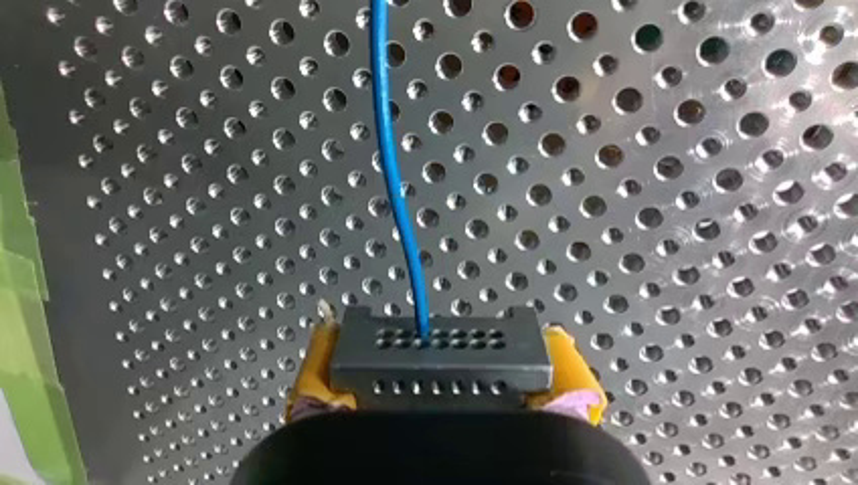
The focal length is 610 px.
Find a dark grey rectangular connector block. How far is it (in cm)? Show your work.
Position in the image: (472, 368)
Edges: (332, 358), (549, 358)
Size in pixels = 549 - 332 = 217 px
Real size ~ 4.0 cm
Distance = focal length * real size / size in pixels = 610 * 4.0 / 217 = 11.2 cm
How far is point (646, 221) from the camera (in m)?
0.225
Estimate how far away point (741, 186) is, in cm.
20.9
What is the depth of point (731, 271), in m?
0.227
